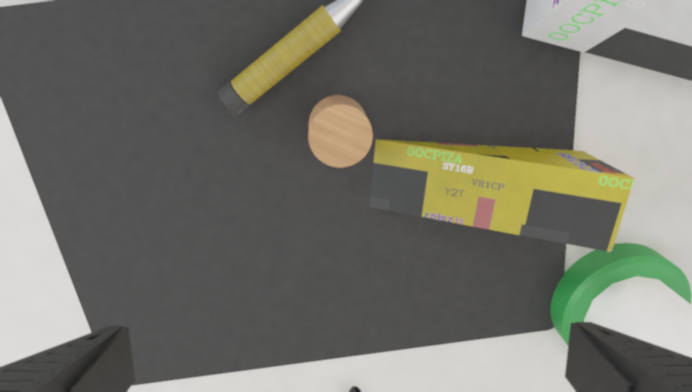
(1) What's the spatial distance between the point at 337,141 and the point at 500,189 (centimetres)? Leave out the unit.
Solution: 9.9
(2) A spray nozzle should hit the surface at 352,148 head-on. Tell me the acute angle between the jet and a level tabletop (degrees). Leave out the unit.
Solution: 90
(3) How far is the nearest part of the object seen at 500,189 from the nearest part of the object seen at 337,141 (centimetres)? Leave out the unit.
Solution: 0.8
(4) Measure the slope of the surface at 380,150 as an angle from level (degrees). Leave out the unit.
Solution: 21
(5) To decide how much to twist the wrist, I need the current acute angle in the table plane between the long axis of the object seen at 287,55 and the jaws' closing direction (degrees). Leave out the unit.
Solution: 37
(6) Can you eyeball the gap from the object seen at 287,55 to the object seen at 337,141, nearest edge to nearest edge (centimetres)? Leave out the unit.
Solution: 2.4
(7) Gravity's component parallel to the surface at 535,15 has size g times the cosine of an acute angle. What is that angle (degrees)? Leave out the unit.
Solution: 0
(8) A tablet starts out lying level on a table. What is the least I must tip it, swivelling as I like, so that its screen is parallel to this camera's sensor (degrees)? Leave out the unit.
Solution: 22
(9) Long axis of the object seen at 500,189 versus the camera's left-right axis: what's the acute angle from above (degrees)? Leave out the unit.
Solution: 4
